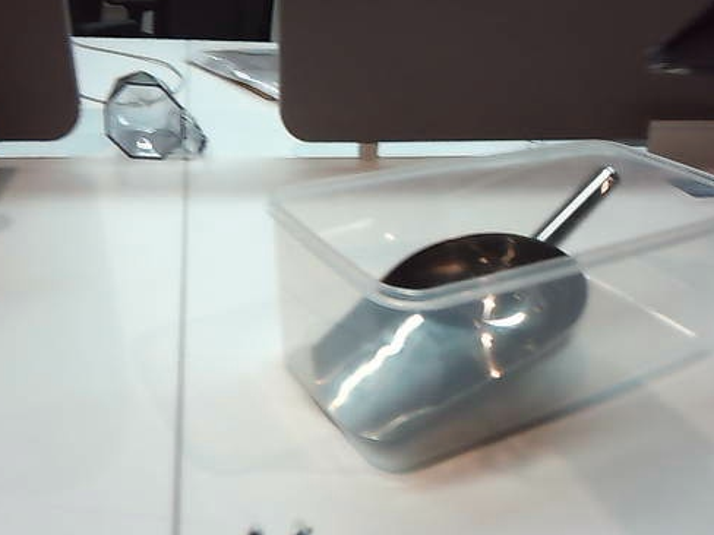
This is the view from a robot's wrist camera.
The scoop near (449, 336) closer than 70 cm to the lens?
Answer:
yep
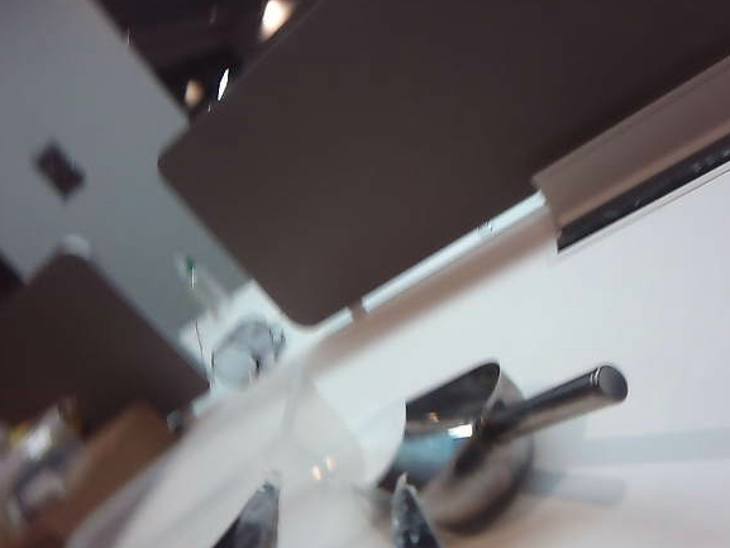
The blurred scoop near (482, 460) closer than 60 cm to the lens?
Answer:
yep
